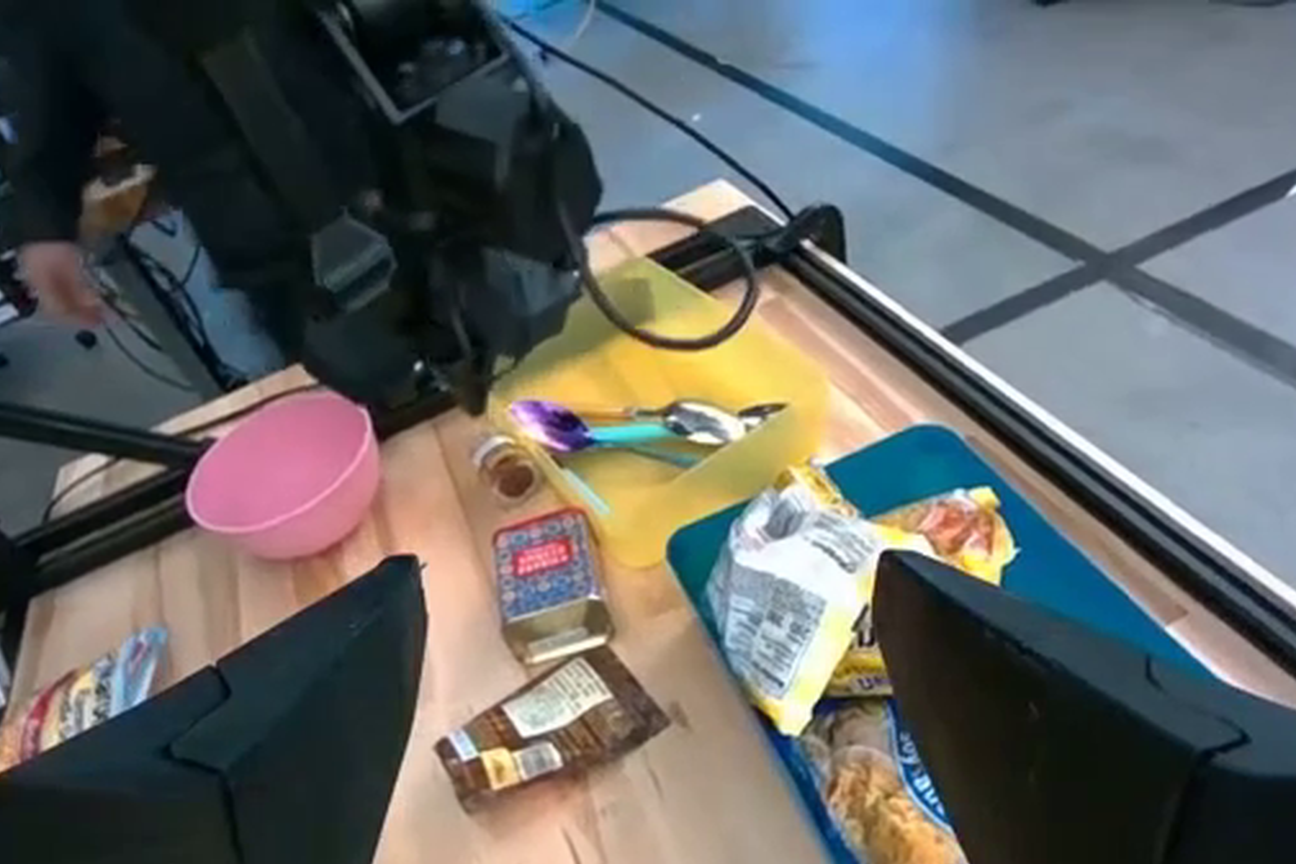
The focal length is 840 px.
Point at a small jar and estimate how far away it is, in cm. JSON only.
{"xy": [510, 477], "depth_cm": 62.9}
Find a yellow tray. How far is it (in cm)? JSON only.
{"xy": [590, 371], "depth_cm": 73.0}
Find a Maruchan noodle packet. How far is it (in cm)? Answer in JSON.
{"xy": [99, 690], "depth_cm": 54.7}
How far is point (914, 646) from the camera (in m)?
0.11
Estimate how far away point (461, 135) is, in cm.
38.1
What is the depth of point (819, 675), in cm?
38.5
